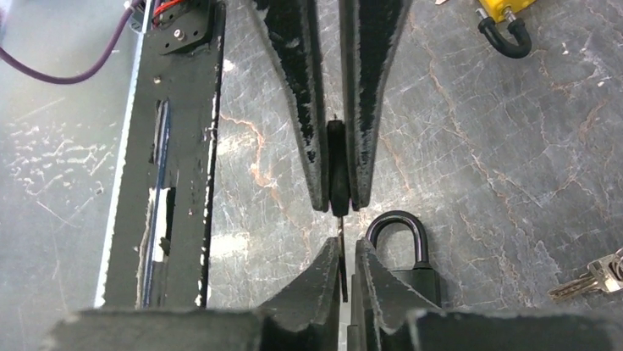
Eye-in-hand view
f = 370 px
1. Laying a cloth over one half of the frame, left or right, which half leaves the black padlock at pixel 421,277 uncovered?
left
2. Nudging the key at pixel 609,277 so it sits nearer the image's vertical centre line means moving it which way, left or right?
left
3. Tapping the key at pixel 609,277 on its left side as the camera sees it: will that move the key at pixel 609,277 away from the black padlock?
yes
